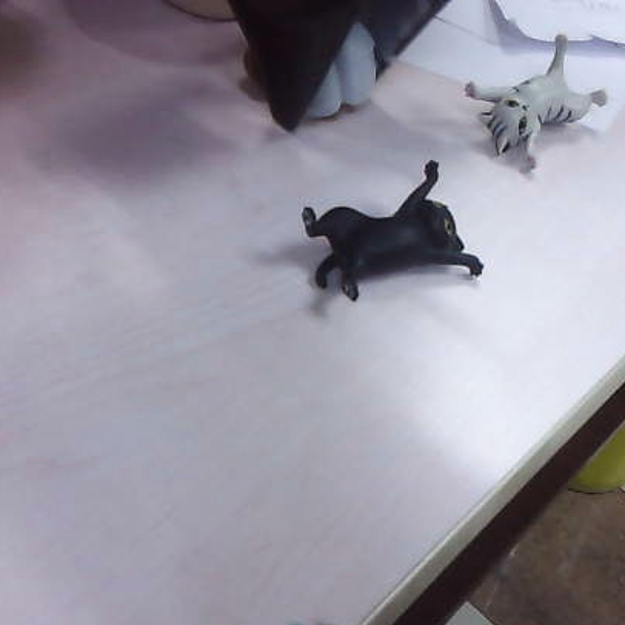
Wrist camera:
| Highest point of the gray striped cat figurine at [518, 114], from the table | 18 mm |
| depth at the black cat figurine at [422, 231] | 235 mm |
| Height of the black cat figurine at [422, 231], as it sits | 16 mm |
